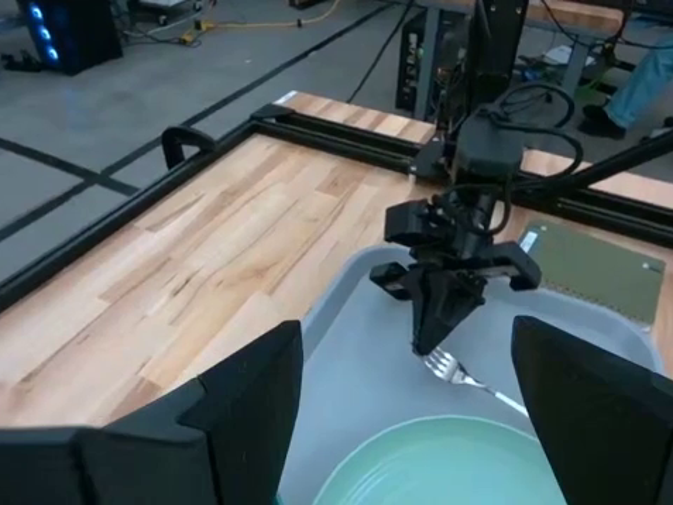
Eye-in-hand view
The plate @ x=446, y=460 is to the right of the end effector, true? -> Yes
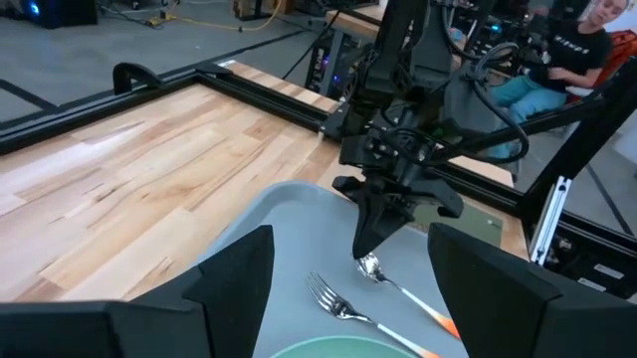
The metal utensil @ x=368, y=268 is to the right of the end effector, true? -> Yes
